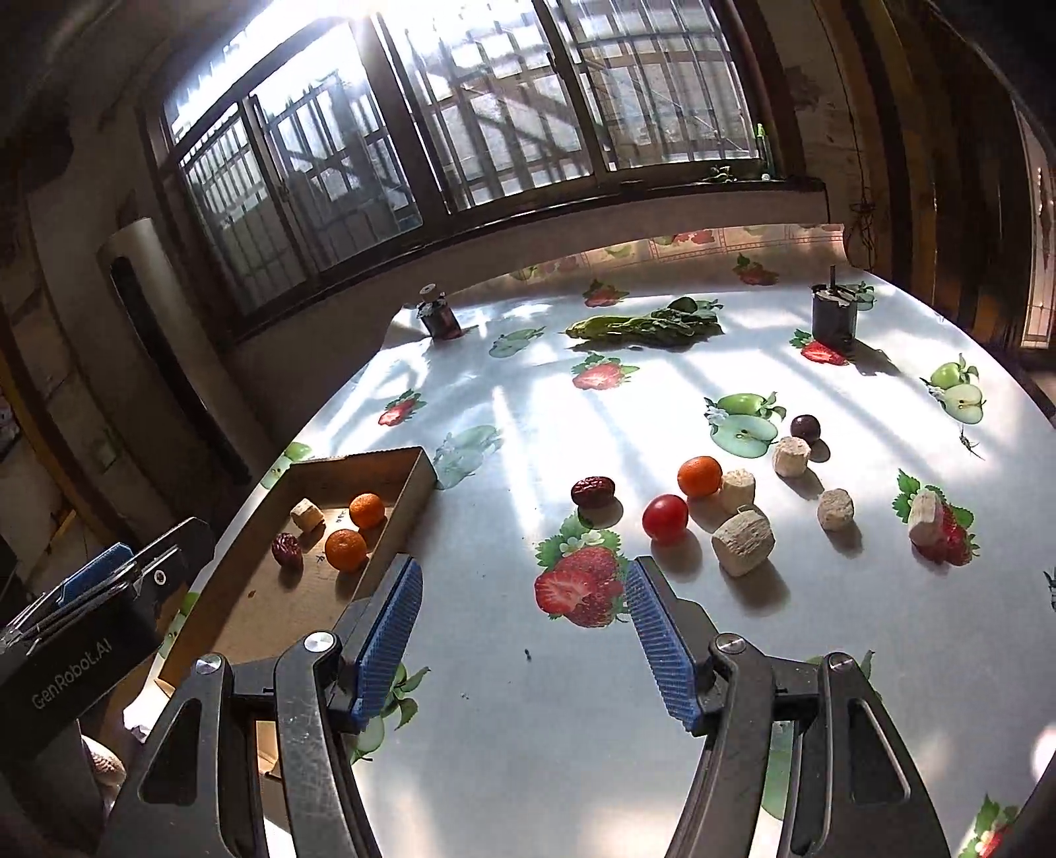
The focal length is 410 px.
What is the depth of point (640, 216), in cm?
106.7
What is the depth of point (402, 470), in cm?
37.7
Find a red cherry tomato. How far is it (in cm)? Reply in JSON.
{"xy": [665, 519], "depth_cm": 23.7}
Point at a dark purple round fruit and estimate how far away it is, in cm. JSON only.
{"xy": [805, 428], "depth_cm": 25.7}
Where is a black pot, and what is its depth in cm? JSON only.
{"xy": [835, 315], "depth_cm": 32.2}
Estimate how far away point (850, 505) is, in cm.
19.5
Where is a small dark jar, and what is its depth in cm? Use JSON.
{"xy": [439, 317], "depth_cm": 68.6}
